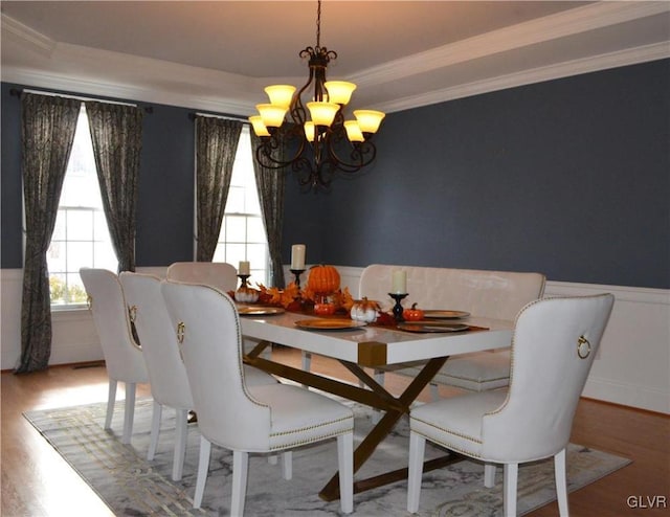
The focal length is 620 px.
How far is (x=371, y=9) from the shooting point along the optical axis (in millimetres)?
4266

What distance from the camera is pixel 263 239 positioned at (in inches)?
279

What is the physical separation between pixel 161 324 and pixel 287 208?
14.4 feet

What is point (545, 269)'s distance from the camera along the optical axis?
5.13 meters

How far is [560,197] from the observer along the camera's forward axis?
5.02 m

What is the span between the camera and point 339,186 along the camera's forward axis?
7262mm

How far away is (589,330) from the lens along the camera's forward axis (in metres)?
2.32

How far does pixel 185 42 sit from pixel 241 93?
125cm

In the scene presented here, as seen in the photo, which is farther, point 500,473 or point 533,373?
point 500,473

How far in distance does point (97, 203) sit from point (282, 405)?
13.7 feet

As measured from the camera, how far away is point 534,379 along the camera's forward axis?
7.34 feet

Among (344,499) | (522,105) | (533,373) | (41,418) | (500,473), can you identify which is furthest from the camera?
(522,105)

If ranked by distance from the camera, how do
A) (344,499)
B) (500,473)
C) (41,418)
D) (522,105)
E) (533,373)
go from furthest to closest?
(522,105)
(41,418)
(500,473)
(344,499)
(533,373)

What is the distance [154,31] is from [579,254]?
12.3 feet

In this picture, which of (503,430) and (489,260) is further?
(489,260)

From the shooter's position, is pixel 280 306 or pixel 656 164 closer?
pixel 280 306

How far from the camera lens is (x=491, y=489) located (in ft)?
9.72

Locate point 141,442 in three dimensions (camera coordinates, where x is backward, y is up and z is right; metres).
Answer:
(-3.59, -1.06, -1.12)

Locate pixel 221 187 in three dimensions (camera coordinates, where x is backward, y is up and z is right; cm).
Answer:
(-652, 74, -119)

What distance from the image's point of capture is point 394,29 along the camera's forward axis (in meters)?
4.64

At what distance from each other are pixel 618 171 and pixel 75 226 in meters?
4.76

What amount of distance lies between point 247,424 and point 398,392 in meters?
2.61

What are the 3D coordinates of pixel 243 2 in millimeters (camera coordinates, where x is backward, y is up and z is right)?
(-4168, 1719, -615)
